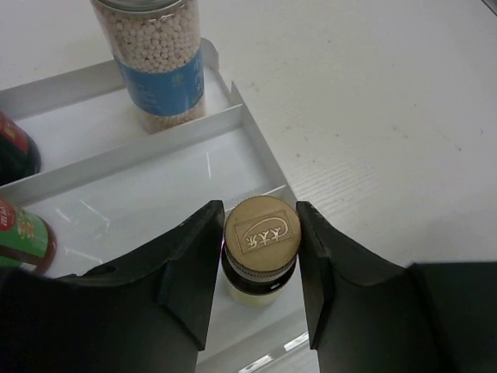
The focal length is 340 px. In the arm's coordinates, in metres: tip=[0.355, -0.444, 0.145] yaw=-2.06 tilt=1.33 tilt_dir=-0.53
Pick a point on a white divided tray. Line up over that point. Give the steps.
White divided tray: pixel (130, 154)
Going straight down, the gripper lands at: (258, 208)
Error right in the picture ≈ -0.092 m
Error up in the picture ≈ 0.080 m
Picture right, in the arm's axes = (cos(yaw), sin(yaw)) = (cos(-2.06), sin(-2.06)) = (-0.470, -0.883)
Picture up, in the arm's axes = (-sin(yaw), cos(yaw)) = (0.883, -0.470)
Move = error right × picture right + error up × picture up = -0.092 × (-0.470, -0.883) + 0.080 × (0.883, -0.470) = (0.114, 0.044) m
New position = tip + move = (0.355, -0.444) + (0.114, 0.044) = (0.469, -0.400) m
Distance to move = √(0.114² + 0.044²) = 0.122 m
Lined up already (within 0.02 m)? 0.122 ≥ 0.02, so no
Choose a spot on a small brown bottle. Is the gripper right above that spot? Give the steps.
Small brown bottle: pixel (262, 234)
Going straight down, the gripper lands at: (258, 208)
Error right in the picture ≈ -0.001 m
Error up in the picture ≈ -0.017 m
Picture right, in the arm's axes = (cos(yaw), sin(yaw)) = (cos(-2.06), sin(-2.06)) = (-0.470, -0.883)
Picture up, in the arm's axes = (-sin(yaw), cos(yaw)) = (0.883, -0.470)
Move = error right × picture right + error up × picture up = -0.001 × (-0.470, -0.883) + (-0.017) × (0.883, -0.470) = (-0.015, 0.009) m
New position = tip + move = (0.355, -0.444) + (-0.015, 0.009) = (0.340, -0.435) m
Distance to move = √((-0.015)² + 0.009²) = 0.017 m
Lined up (within 0.02 m)? 0.017 < 0.02, so yes
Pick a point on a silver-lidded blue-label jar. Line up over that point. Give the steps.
Silver-lidded blue-label jar: pixel (156, 46)
Going straight down, the gripper lands at: (258, 208)
Error right in the picture ≈ -0.060 m
Error up in the picture ≈ 0.100 m
Picture right, in the arm's axes = (cos(yaw), sin(yaw)) = (cos(-2.06), sin(-2.06)) = (-0.470, -0.883)
Picture up, in the arm's axes = (-sin(yaw), cos(yaw)) = (0.883, -0.470)
Move = error right × picture right + error up × picture up = -0.060 × (-0.470, -0.883) + 0.100 × (0.883, -0.470) = (0.116, 0.006) m
New position = tip + move = (0.355, -0.444) + (0.116, 0.006) = (0.471, -0.438) m
Distance to move = √(0.116² + 0.006²) = 0.116 m
Lined up already (within 0.02 m)? 0.116 ≥ 0.02, so no
